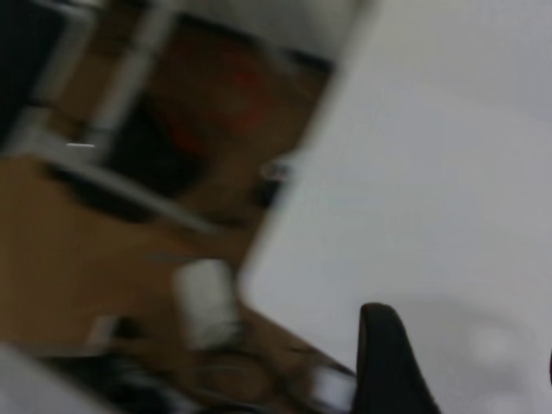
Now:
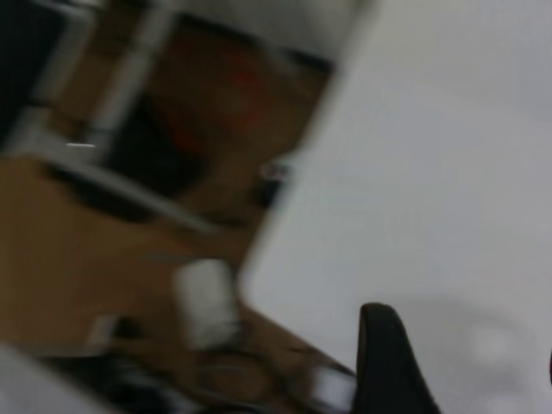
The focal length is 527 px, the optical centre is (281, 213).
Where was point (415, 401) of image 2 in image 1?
on the gripper
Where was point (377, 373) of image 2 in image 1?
on the gripper
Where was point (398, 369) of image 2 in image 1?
on the gripper
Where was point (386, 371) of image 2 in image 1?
on the gripper
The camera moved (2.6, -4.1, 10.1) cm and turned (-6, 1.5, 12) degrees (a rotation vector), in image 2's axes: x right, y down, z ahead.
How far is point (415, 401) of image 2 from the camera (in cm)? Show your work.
Match in image 1: it moves with the camera, so can't triangulate
Depth by eye ≈ 8.3 cm
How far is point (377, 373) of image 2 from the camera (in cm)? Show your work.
Match in image 1: it moves with the camera, so can't triangulate
Depth by eye ≈ 9.1 cm
